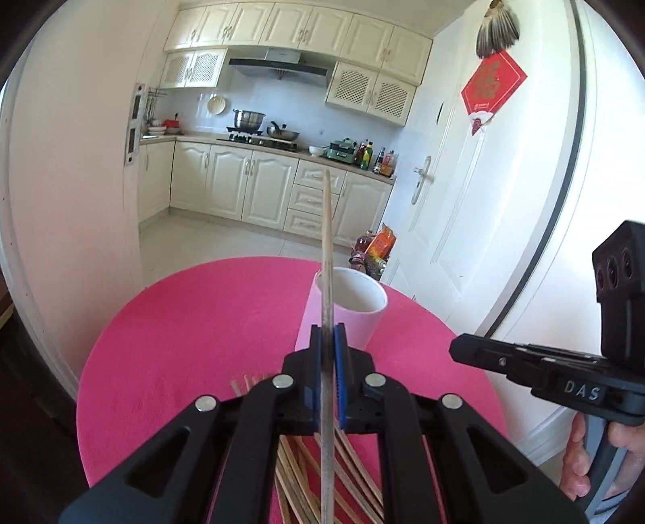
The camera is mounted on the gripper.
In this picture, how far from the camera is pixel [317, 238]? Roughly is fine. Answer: 222 cm.
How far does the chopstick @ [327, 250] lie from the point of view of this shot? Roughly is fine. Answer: 16 cm.
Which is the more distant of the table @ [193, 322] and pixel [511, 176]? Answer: Pixel [511, 176].
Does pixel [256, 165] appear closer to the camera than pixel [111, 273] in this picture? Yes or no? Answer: No.
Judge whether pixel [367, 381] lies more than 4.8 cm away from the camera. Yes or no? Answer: Yes.
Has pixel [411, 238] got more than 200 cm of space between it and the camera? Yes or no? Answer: No.
